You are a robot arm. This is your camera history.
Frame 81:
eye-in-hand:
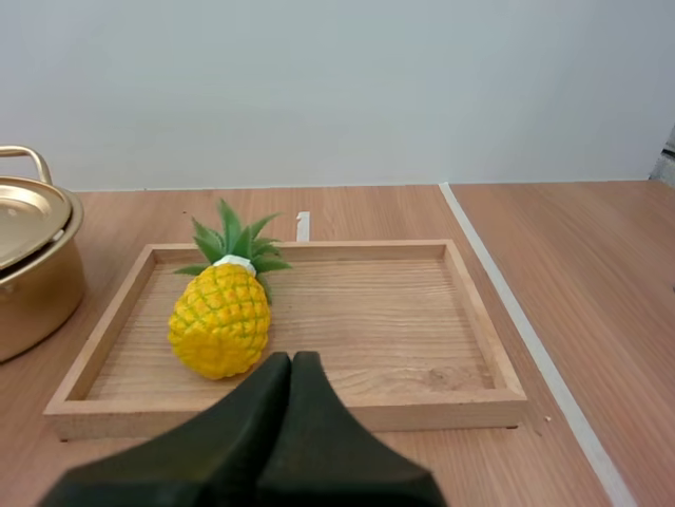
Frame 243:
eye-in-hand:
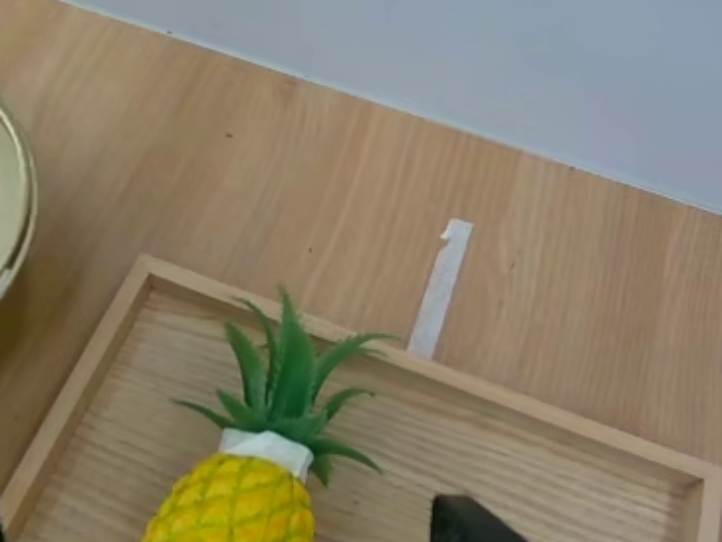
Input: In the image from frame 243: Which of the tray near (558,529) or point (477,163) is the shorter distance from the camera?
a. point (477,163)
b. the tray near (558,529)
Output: b. the tray near (558,529)
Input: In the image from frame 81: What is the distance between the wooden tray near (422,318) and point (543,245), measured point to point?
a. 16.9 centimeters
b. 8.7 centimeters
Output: a. 16.9 centimeters
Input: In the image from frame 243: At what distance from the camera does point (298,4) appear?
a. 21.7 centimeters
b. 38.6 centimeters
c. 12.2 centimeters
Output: b. 38.6 centimeters
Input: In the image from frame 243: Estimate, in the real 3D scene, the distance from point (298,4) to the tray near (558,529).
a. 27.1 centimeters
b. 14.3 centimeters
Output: a. 27.1 centimeters
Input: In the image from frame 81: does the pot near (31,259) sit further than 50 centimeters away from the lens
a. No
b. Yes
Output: a. No
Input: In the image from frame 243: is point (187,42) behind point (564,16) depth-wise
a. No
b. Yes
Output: b. Yes
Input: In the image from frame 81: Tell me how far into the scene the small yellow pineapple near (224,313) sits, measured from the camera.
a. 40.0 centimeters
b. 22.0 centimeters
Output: b. 22.0 centimeters
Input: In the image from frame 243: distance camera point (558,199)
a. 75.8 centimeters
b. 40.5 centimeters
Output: b. 40.5 centimeters
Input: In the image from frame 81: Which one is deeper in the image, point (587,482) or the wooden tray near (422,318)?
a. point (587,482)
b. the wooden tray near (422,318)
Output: b. the wooden tray near (422,318)
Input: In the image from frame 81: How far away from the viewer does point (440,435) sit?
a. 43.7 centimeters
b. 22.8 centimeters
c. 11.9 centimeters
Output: b. 22.8 centimeters
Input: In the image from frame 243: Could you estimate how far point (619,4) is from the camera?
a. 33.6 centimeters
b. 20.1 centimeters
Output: a. 33.6 centimeters
